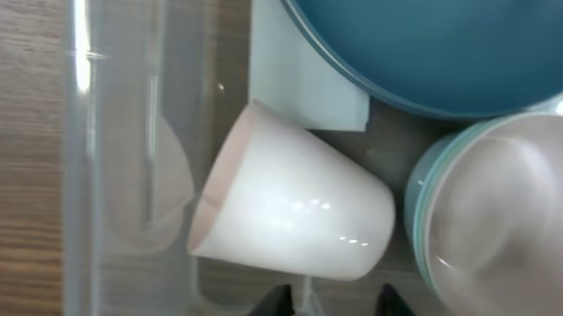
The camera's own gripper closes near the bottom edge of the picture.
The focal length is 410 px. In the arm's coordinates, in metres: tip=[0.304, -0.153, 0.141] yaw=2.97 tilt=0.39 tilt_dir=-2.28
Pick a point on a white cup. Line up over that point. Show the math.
White cup: at (293, 217)
Going straight down, the gripper lands at: (296, 215)
Error right in the picture ≈ -0.001 m
Error up in the picture ≈ -0.001 m
Picture right, in the arm's axes = (cos(yaw), sin(yaw)) = (cos(2.97), sin(2.97)) = (-0.985, 0.171)
Picture up, in the arm's axes = (-sin(yaw), cos(yaw)) = (-0.171, -0.985)
Move = error right * picture right + error up * picture up = -0.001 * (-0.985, 0.171) + (-0.001) * (-0.171, -0.985) = (0.001, 0.001) m
Goal = tip + move = (0.304, -0.153) + (0.001, 0.001) = (0.305, -0.152) m
Length of the move = sqrt(0.001^2 + 0.001^2) = 0.001 m
Lined up already (within 0.02 m)? 0.001 < 0.02, so yes
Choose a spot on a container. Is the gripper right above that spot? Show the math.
Container: at (158, 302)
Going straight down, the gripper lands at: (296, 215)
Error right in the picture ≈ -0.074 m
Error up in the picture ≈ -0.069 m
Picture right, in the arm's axes = (cos(yaw), sin(yaw)) = (cos(2.97), sin(2.97)) = (-0.985, 0.171)
Picture up, in the arm's axes = (-sin(yaw), cos(yaw)) = (-0.171, -0.985)
Move = error right * picture right + error up * picture up = -0.074 * (-0.985, 0.171) + (-0.069) * (-0.171, -0.985) = (0.085, 0.055) m
Goal = tip + move = (0.304, -0.153) + (0.085, 0.055) = (0.389, -0.098) m
Length of the move = sqrt(0.085^2 + 0.055^2) = 0.101 m
Lined up (within 0.02 m)? 0.101 >= 0.02, so no
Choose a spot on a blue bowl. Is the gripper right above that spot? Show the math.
Blue bowl: at (465, 23)
Going straight down, the gripper lands at: (296, 215)
Error right in the picture ≈ 0.101 m
Error up in the picture ≈ 0.096 m
Picture right, in the arm's axes = (cos(yaw), sin(yaw)) = (cos(2.97), sin(2.97)) = (-0.985, 0.171)
Picture up, in the arm's axes = (-sin(yaw), cos(yaw)) = (-0.171, -0.985)
Move = error right * picture right + error up * picture up = 0.101 * (-0.985, 0.171) + 0.096 * (-0.171, -0.985) = (-0.116, -0.077) m
Goal = tip + move = (0.304, -0.153) + (-0.116, -0.077) = (0.188, -0.230) m
Length of the move = sqrt((-0.116)^2 + (-0.077)^2) = 0.139 m
Lined up (within 0.02 m)? 0.139 >= 0.02, so no
